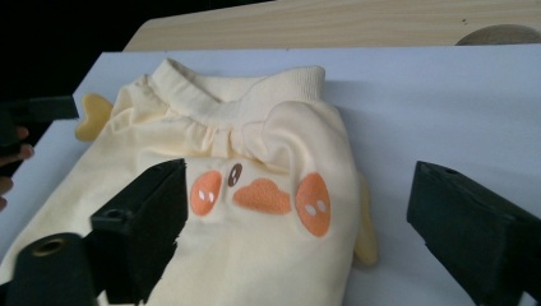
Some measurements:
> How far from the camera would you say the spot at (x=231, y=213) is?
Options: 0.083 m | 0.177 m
0.177 m
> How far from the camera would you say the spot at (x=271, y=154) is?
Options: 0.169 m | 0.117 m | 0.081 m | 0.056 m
0.169 m
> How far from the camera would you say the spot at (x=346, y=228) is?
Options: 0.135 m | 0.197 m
0.135 m
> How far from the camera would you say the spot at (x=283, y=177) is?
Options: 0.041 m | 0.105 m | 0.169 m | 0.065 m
0.169 m
